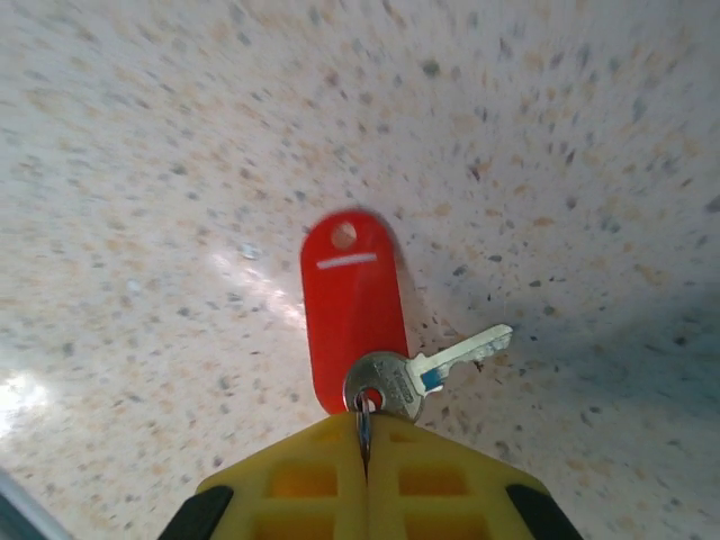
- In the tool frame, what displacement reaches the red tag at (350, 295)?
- 0.4 cm left; 2.3 cm up; 2.1 cm forward
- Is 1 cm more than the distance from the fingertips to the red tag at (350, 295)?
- No
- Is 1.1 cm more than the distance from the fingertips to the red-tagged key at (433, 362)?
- No
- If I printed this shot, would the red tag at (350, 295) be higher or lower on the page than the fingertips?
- Higher
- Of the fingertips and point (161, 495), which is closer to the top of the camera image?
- The fingertips
